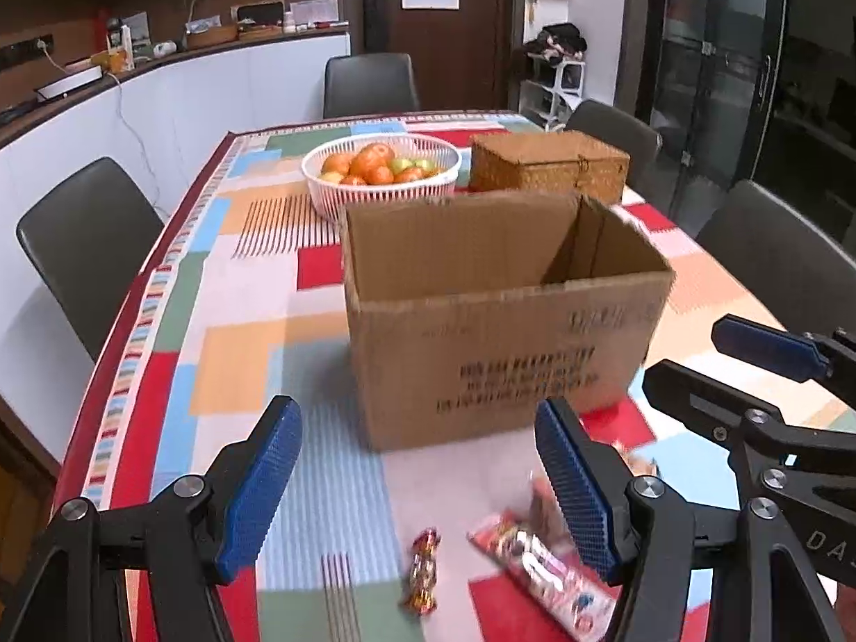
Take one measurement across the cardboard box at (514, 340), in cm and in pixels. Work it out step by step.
True span ≈ 20.1 cm
Opposite edges: (501, 192), (522, 426)
Span in the image = √((522 - 501)² + (426 - 192)²) = 235 px
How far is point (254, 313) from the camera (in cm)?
46.6
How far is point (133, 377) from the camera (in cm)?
37.6
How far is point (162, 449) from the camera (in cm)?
31.6
